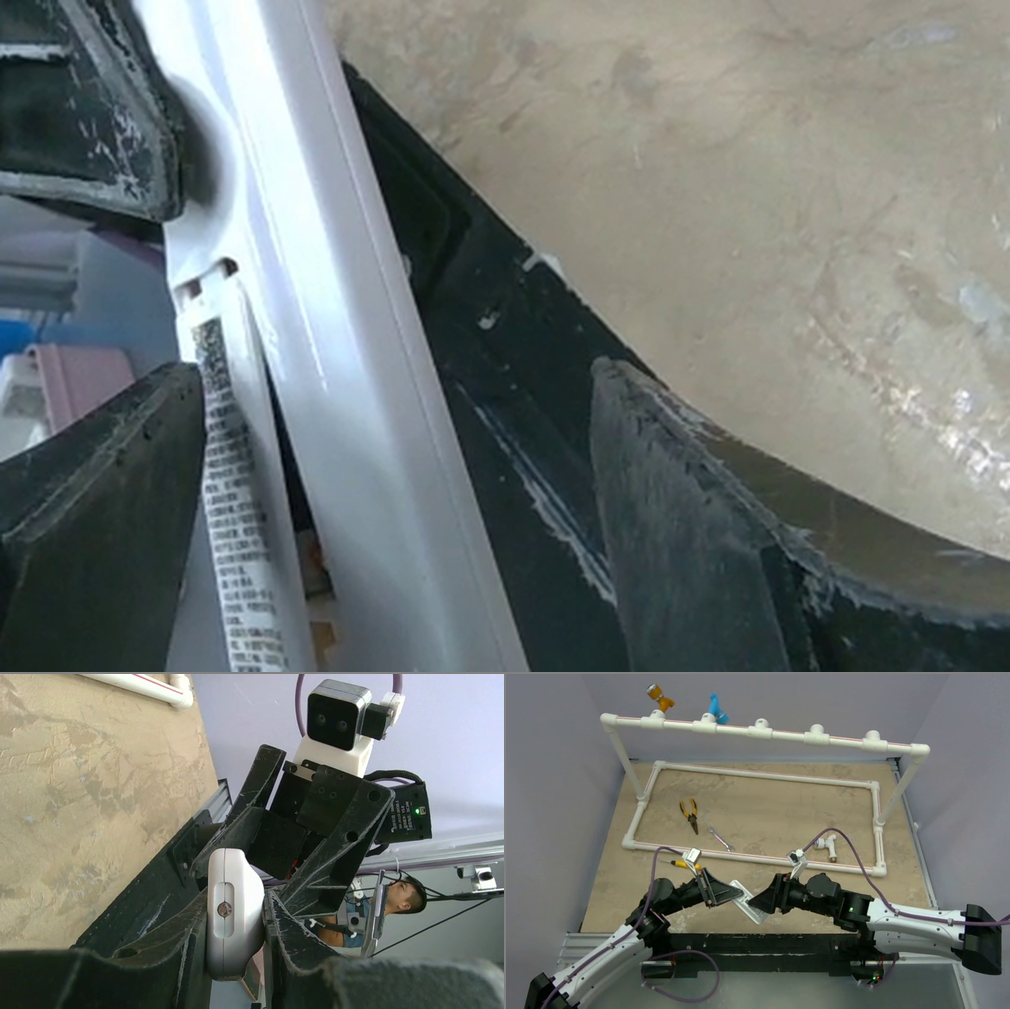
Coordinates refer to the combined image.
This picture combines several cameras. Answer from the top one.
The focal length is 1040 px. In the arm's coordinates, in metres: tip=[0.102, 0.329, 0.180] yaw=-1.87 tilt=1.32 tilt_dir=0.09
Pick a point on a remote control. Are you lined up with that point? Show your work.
Remote control: at (341, 334)
Going straight down, the gripper lands at: (392, 388)
Error right in the image ≈ 0.003 m
Error up in the image ≈ 0.006 m
Image right, in the arm's axes = (cos(yaw), sin(yaw)) = (cos(-1.87), sin(-1.87)) = (-0.295, -0.956)
Image up, in the arm's axes = (-sin(yaw), cos(yaw)) = (0.956, -0.295)
Move = error right × image right + error up × image up = 0.003 × (-0.295, -0.956) + 0.006 × (0.956, -0.295) = (0.005, -0.005) m
New position = tip + move = (0.102, 0.329) + (0.005, -0.005) = (0.107, 0.324) m
Distance to move = √(0.005² + (-0.005)²) = 0.007 m
Lined up (within 0.02 m)? 0.007 < 0.02, so yes
